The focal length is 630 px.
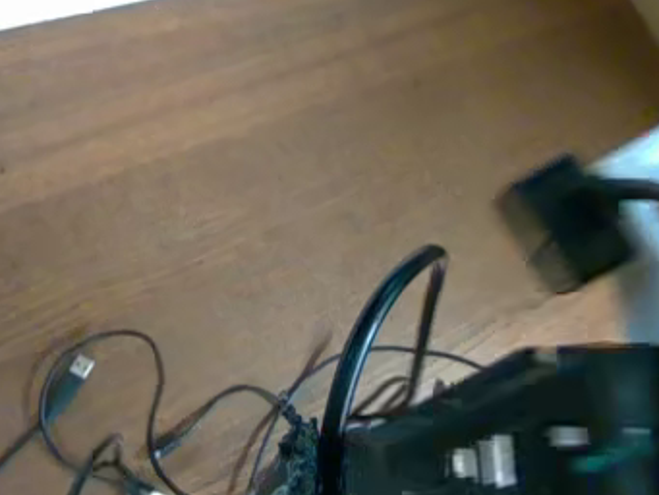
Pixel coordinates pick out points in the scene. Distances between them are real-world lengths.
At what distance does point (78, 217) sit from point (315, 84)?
263mm

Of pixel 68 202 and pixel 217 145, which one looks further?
pixel 217 145

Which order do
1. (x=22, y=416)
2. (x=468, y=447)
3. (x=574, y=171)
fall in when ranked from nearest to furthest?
(x=468, y=447) → (x=574, y=171) → (x=22, y=416)

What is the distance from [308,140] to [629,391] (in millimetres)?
472

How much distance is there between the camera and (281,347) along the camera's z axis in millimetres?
517

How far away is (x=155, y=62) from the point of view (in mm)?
561

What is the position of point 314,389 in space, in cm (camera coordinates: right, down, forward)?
(-1.2, 11.6, 51.5)

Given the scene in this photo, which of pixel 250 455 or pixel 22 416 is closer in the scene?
pixel 22 416

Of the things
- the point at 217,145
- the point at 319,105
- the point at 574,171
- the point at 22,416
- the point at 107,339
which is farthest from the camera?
the point at 319,105

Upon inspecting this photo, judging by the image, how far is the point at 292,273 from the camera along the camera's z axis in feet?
1.78

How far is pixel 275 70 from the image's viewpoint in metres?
0.61

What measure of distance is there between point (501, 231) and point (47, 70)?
45.0cm

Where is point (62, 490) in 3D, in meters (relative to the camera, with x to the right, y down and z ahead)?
(-0.180, 0.164, 0.427)

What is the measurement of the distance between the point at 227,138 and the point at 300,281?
0.14 meters

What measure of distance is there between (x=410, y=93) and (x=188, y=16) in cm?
23.7

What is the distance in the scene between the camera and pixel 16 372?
0.44 meters

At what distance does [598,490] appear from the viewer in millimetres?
152

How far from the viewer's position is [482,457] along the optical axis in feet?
0.55

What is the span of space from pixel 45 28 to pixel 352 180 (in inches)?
11.74

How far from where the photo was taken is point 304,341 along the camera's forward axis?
1.726 feet

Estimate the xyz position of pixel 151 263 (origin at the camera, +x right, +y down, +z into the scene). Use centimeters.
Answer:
(-14.1, 1.3, 50.2)

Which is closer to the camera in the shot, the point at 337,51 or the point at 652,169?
the point at 652,169

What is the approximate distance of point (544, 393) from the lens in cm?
16.2
